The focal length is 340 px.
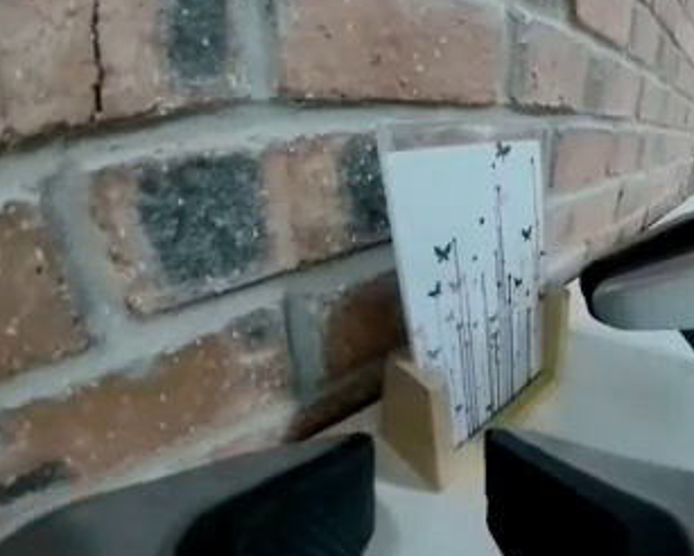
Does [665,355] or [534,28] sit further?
[665,355]

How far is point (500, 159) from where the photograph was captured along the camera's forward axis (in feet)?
0.401

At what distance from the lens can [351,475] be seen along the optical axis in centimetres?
8.2

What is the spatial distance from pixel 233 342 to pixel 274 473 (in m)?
0.068

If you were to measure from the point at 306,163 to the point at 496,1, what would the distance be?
0.118 m

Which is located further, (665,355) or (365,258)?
(665,355)

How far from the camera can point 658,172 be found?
0.372 m

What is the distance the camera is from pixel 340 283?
144 millimetres

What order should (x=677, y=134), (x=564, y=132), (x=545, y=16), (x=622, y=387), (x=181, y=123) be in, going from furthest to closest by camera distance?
(x=677, y=134) > (x=564, y=132) > (x=622, y=387) > (x=545, y=16) > (x=181, y=123)

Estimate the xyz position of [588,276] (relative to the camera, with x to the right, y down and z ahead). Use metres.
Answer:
(0.120, 0.000, 0.143)

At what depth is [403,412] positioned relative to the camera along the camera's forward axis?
131mm

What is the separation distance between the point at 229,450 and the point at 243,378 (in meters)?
0.041

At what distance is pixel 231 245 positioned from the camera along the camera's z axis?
0.374 feet

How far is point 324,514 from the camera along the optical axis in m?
0.072

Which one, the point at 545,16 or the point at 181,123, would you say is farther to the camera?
the point at 545,16

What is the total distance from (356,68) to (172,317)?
104 millimetres

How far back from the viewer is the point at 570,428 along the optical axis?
0.144 meters

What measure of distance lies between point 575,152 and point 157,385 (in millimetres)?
285

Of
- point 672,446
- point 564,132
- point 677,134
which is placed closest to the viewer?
point 672,446

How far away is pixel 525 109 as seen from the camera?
0.523ft

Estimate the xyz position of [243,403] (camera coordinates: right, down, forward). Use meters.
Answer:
(-0.045, 0.052, 0.142)

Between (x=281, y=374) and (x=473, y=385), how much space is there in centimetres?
8.4

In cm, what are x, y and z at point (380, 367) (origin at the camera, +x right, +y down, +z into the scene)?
(1.7, 4.8, 17.9)
